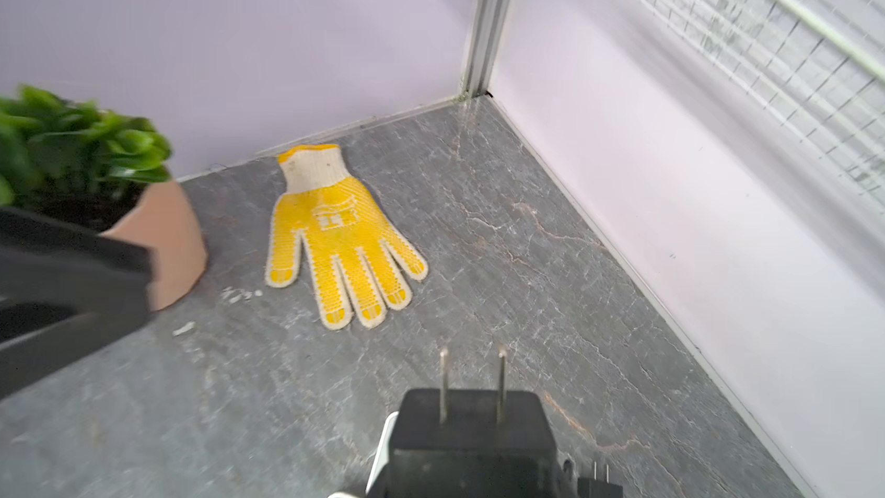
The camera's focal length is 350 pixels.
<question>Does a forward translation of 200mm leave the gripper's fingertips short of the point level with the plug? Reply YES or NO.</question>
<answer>NO</answer>
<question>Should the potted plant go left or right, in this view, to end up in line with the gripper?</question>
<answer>right</answer>
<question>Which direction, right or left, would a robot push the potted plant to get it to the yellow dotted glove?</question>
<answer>right</answer>
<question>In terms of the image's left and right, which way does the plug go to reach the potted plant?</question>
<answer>left</answer>
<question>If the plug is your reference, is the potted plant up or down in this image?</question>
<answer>up</answer>
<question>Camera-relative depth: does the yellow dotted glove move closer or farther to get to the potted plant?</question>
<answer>closer</answer>
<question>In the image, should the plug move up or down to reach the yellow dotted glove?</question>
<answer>up</answer>
